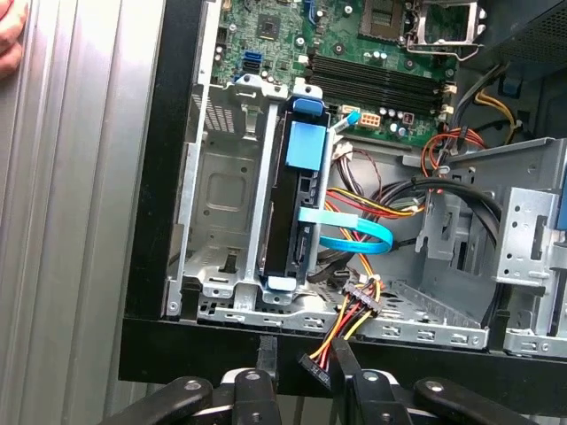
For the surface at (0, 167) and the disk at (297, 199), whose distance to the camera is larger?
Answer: the surface at (0, 167)
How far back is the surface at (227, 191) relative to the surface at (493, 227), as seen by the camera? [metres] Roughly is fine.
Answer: 0.10 meters
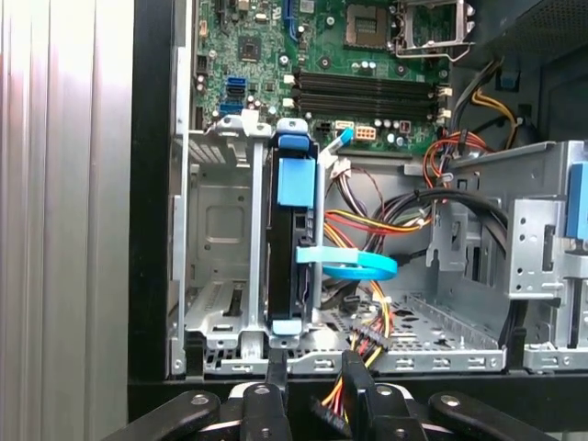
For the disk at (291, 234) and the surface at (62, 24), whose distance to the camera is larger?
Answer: the surface at (62, 24)
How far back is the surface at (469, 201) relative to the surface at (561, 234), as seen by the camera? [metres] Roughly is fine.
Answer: 0.07 meters
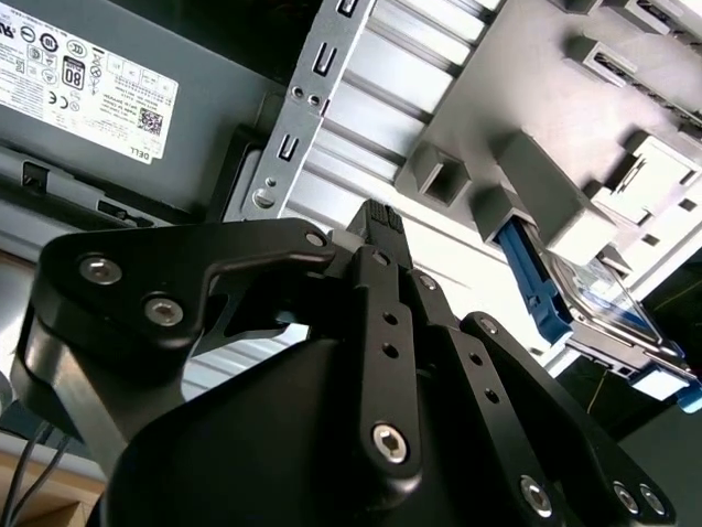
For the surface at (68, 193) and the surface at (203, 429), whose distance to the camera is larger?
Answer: the surface at (68, 193)
